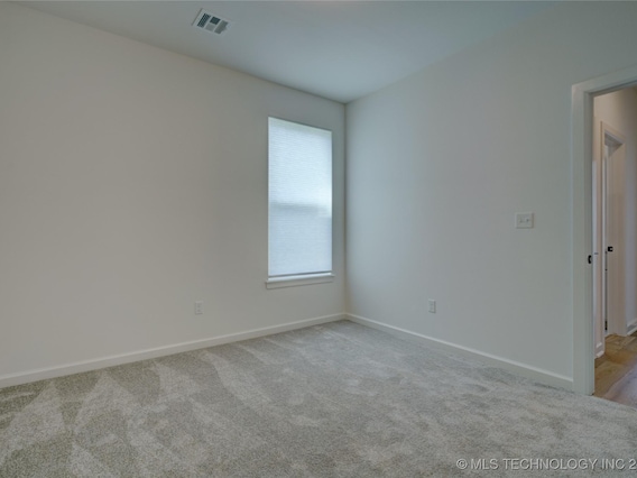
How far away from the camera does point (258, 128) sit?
363cm

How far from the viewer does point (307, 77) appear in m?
3.63

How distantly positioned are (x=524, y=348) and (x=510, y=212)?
1.09m

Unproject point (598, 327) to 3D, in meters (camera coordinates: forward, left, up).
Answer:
(3.28, -2.57, -0.81)

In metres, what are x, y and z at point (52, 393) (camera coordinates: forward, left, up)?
(2.29, 1.85, -1.07)

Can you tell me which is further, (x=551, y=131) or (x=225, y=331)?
(x=225, y=331)

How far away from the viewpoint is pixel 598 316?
3.28 meters

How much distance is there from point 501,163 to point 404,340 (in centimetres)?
194

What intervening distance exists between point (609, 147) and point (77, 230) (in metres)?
5.33

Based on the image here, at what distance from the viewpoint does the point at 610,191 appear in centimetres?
394

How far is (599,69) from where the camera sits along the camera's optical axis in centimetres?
241

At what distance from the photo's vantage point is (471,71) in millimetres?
3106

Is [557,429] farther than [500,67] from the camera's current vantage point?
No

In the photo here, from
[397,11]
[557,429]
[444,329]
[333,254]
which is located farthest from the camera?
[333,254]

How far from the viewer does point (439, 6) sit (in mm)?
2535

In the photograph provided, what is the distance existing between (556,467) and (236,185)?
314cm

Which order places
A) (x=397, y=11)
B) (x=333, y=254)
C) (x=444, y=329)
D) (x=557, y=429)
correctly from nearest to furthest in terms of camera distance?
(x=557, y=429)
(x=397, y=11)
(x=444, y=329)
(x=333, y=254)

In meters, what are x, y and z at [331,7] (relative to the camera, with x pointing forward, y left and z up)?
(2.51, -0.09, 1.70)

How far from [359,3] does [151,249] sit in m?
2.58

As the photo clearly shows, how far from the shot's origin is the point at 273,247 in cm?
380

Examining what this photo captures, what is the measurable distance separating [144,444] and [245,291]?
1.90 m

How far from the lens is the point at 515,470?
1656 mm
